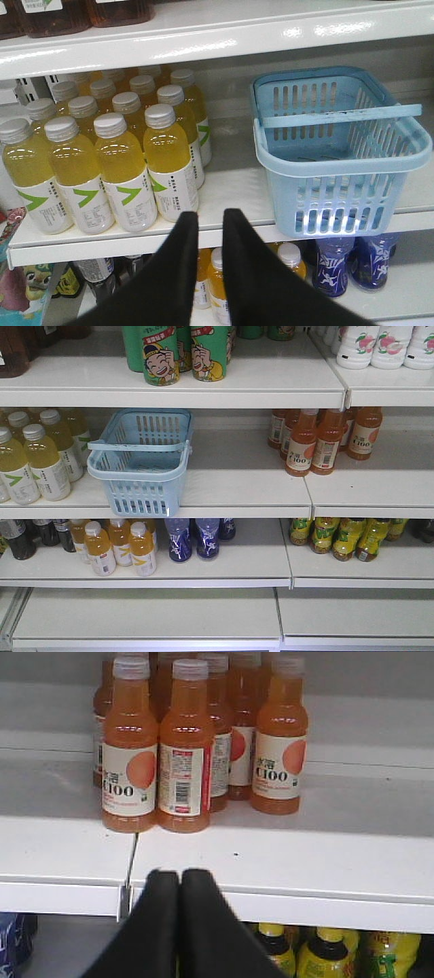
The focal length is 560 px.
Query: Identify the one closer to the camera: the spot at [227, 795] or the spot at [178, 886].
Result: spot at [178, 886]
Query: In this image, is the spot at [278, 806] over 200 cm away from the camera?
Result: nope
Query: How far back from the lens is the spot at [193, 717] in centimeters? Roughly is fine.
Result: 61
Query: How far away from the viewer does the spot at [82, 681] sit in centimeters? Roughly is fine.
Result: 80
